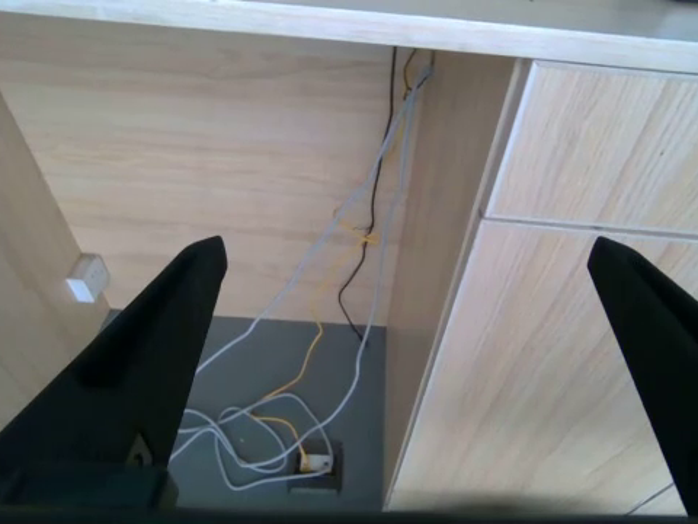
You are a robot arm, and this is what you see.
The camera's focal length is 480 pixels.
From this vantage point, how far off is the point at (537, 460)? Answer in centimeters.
66.8 cm
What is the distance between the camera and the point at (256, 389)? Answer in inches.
44.4 in
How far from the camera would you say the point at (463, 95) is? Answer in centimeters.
46.6 cm
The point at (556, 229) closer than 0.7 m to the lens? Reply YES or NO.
YES
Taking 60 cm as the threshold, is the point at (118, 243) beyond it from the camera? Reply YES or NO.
YES
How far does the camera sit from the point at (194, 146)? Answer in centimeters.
92.3 cm
